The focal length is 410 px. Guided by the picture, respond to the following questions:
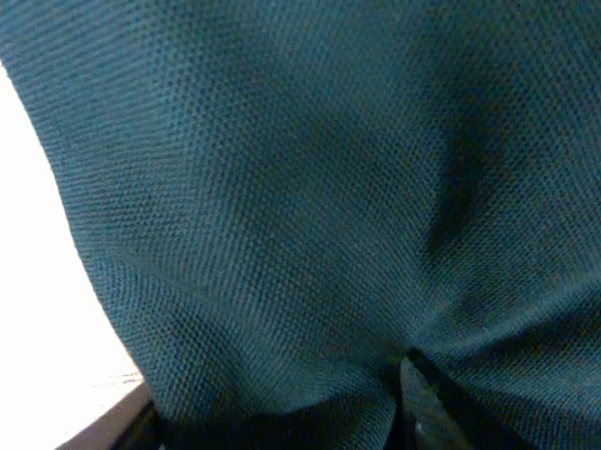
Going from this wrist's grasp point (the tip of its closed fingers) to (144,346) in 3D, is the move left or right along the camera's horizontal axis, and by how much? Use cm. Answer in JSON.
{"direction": "left", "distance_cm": 2.6}

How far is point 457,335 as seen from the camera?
8.5cm

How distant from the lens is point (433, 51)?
69 millimetres

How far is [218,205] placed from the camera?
0.066m

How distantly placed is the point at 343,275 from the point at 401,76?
0.121 ft

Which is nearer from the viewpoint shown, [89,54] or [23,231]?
[89,54]

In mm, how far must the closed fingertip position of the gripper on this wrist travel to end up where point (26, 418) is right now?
65

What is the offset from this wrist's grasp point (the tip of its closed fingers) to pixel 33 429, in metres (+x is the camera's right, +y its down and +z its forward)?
(-0.063, 0.015, 0.001)

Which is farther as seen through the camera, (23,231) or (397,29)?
(23,231)

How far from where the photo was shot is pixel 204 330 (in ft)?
0.233

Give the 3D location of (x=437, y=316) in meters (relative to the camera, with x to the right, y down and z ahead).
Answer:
(0.028, 0.019, 0.084)

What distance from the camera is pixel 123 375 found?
0.321ft

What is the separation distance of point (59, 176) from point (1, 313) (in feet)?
0.143

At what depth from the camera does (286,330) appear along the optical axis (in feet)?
0.240

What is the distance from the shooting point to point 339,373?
0.081 m

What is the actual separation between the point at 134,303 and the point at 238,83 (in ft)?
0.133

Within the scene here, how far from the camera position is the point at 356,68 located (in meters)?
0.069

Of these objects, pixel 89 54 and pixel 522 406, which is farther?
pixel 522 406

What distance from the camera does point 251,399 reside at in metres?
0.077

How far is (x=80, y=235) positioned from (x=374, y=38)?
0.198ft

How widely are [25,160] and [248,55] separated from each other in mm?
57

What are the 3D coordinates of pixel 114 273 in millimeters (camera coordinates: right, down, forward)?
(-32, 8, 70)

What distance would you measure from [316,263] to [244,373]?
0.024 m

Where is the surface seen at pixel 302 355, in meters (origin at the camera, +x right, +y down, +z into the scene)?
(0.000, 0.024, 0.076)
